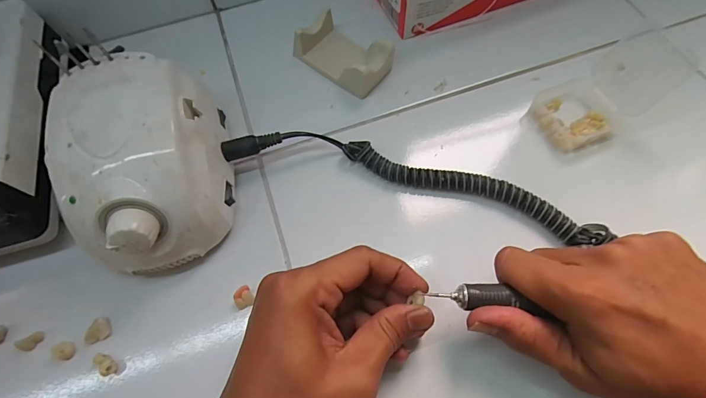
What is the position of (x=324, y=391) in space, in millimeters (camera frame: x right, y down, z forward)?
(-14, 93, 175)

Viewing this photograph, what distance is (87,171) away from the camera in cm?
22.3

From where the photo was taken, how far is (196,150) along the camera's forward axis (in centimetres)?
24.6

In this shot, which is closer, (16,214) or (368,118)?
(16,214)

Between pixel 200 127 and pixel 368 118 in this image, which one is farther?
pixel 368 118

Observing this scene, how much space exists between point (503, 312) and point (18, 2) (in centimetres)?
43.8

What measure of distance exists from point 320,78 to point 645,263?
28.6 centimetres

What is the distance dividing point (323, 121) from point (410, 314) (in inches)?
7.37

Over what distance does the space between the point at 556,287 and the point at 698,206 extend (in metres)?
0.256

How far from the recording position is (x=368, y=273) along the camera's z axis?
0.689 feet

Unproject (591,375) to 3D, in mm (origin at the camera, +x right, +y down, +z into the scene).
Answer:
(123, 91, 186)

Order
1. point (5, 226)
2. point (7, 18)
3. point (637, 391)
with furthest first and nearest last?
point (7, 18)
point (5, 226)
point (637, 391)

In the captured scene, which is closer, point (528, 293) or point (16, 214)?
point (528, 293)

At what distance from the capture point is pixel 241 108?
0.333 m

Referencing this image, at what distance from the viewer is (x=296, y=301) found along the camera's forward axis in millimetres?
185

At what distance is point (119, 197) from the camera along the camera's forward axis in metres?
0.221

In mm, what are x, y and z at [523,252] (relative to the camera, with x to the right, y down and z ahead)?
(104, 33, 220)

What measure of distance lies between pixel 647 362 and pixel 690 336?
23 mm

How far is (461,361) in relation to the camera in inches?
9.38

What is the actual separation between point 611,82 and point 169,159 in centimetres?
34.7

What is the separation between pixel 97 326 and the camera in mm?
255

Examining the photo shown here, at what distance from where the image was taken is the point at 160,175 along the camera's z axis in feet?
0.751

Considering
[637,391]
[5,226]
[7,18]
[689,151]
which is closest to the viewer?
[637,391]
